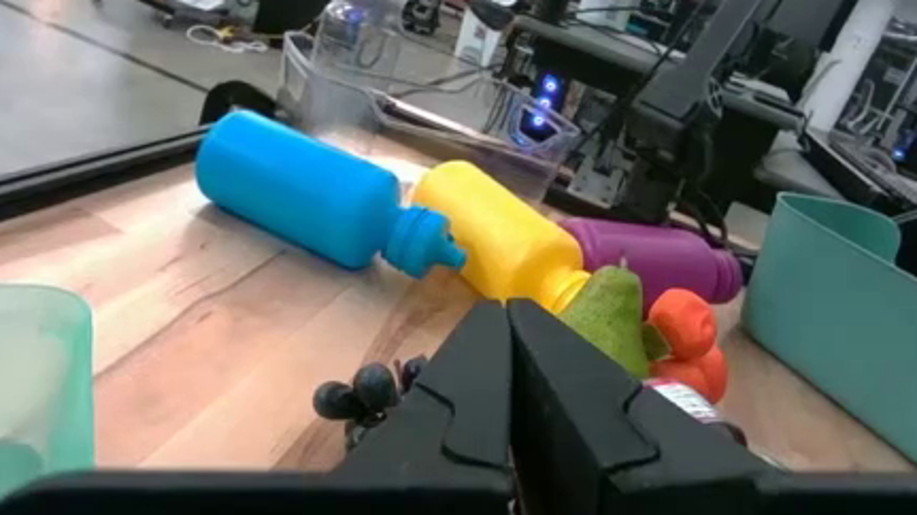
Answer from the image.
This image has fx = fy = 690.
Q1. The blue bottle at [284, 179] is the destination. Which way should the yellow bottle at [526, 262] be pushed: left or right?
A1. left

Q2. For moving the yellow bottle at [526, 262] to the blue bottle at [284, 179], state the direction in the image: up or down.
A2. up

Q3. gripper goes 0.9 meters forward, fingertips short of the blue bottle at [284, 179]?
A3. No.

